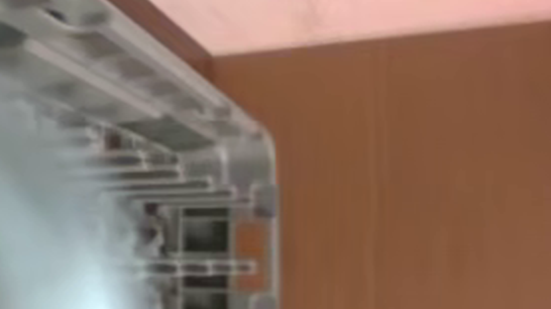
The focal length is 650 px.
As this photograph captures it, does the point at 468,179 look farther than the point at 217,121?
Yes

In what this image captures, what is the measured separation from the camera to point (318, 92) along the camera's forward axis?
711 millimetres

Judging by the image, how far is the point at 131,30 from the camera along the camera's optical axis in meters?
0.29

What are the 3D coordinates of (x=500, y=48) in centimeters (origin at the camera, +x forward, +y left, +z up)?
(67.7, -21.1, 10.2)

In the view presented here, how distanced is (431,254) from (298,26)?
260 mm

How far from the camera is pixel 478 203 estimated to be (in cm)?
66.2

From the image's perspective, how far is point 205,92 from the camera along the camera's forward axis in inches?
15.65

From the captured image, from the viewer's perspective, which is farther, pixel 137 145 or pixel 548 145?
pixel 548 145

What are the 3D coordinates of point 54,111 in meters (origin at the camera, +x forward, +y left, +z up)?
(0.369, 0.132, 0.026)

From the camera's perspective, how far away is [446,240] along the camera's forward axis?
2.178 feet

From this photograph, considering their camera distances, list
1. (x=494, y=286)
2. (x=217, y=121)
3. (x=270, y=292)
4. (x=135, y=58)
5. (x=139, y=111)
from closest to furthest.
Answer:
(x=135, y=58)
(x=139, y=111)
(x=217, y=121)
(x=270, y=292)
(x=494, y=286)

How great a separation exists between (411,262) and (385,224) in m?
0.04

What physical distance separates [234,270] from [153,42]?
277 millimetres

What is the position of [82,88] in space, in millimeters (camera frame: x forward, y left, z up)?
(348, 108, 37)

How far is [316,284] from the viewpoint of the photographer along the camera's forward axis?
0.68 m

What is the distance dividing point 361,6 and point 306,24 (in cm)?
6.4

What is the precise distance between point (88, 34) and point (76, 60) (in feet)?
0.09

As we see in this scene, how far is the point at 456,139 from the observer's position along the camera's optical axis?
0.68 metres

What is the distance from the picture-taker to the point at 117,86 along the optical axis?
36.4 centimetres

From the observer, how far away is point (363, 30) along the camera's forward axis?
690mm

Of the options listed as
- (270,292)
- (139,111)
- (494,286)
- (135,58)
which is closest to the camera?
(135,58)

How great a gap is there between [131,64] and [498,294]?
1.493 feet
